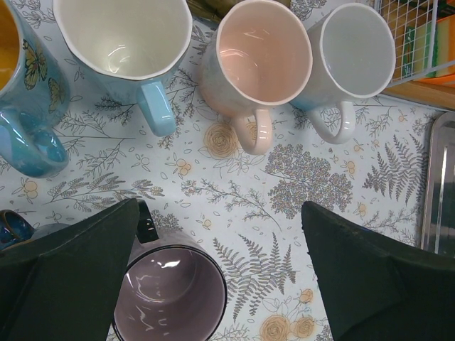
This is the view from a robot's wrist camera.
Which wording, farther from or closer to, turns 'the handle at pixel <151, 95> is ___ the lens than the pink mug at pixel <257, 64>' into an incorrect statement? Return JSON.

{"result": "farther from"}

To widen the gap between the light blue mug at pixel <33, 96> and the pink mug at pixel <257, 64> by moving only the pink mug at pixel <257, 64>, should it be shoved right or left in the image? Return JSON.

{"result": "right"}

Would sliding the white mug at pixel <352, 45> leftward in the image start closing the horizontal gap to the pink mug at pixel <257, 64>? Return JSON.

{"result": "yes"}

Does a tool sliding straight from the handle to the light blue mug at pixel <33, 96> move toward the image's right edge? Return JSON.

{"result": "no"}

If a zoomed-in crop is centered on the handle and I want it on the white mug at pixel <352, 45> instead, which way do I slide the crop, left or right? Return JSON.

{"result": "right"}

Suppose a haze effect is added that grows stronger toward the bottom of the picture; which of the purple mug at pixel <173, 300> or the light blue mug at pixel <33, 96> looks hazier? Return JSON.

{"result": "the purple mug"}

